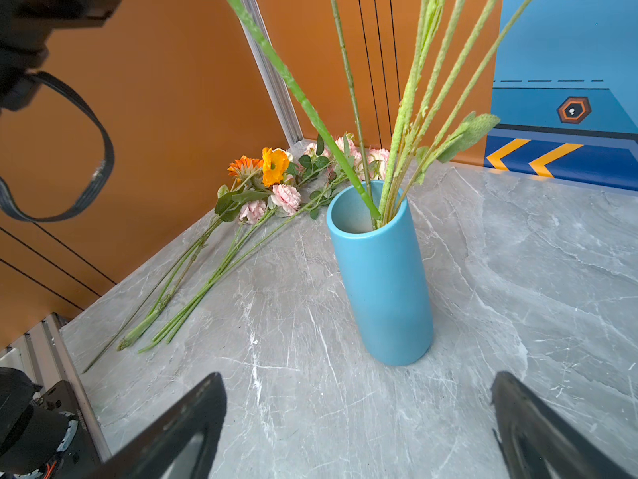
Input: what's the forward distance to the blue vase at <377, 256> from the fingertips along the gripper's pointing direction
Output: 124 millimeters.
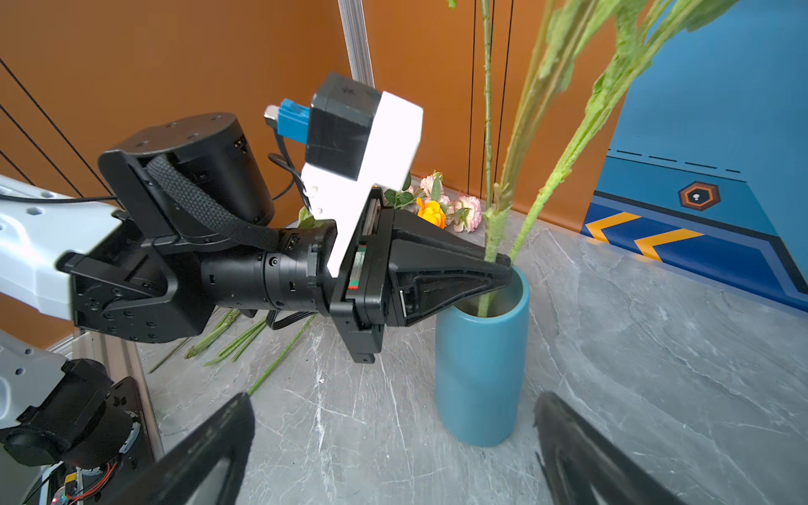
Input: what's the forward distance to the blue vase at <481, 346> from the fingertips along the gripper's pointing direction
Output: 101 millimeters.
